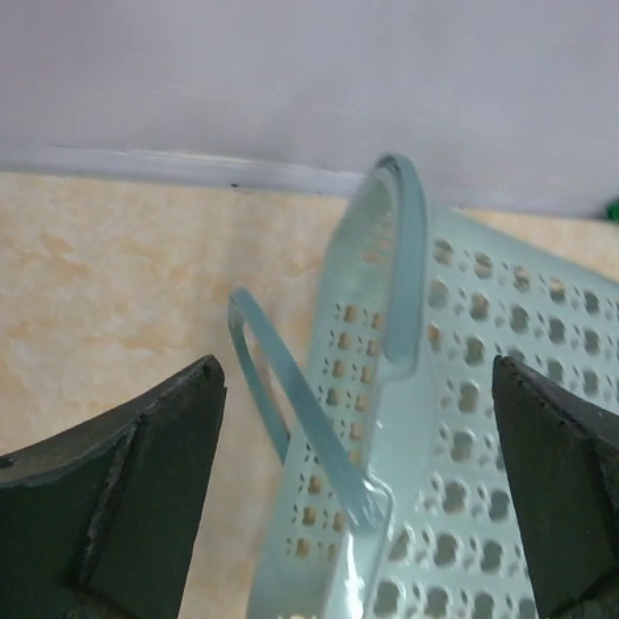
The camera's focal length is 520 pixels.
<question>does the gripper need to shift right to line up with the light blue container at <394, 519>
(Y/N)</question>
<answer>Y</answer>
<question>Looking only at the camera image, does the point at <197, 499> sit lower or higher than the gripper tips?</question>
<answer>lower</answer>
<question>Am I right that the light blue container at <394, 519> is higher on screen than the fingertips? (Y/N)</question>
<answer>N</answer>
